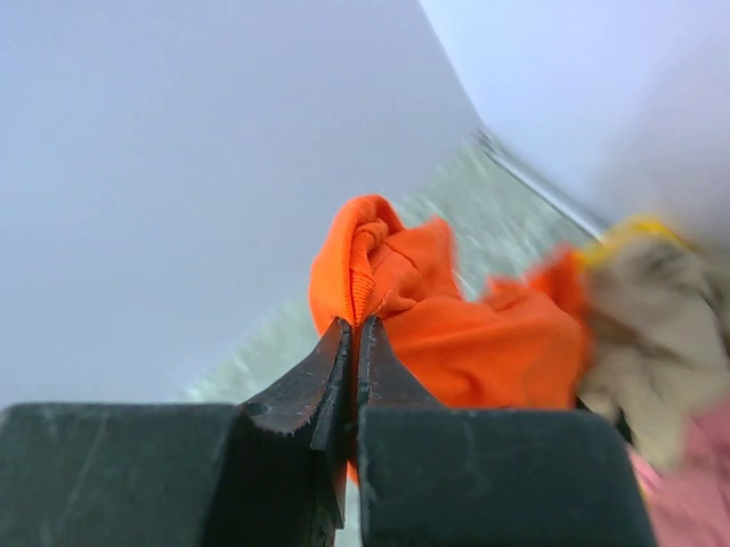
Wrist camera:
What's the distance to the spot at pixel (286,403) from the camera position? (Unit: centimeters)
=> That's 7.8 centimeters.
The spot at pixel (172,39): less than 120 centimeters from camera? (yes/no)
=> yes
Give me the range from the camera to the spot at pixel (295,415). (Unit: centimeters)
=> It's 7.1 centimeters away.
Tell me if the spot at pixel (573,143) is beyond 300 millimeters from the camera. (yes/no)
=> yes
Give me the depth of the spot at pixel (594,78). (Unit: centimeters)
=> 35.8 centimeters.
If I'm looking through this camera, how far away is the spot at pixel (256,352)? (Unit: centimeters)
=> I'd estimate 76.4 centimeters.
